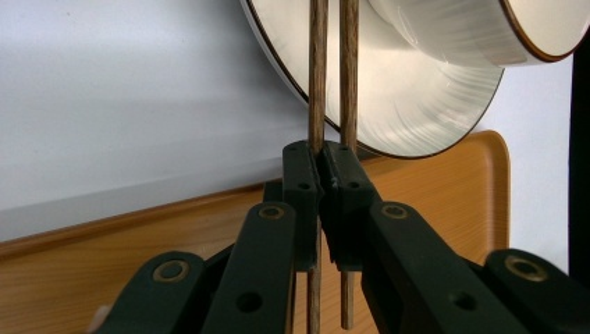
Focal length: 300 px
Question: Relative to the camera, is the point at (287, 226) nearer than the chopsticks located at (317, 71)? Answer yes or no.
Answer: yes

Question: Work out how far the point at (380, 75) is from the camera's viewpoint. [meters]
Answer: approx. 0.150 meters

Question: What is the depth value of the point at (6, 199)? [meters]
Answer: approx. 0.082 meters

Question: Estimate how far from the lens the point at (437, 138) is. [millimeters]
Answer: approx. 150 millimeters

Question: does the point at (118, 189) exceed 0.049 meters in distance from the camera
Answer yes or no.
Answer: yes

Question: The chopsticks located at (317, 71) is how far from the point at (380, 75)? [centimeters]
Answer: approx. 7.0 centimeters

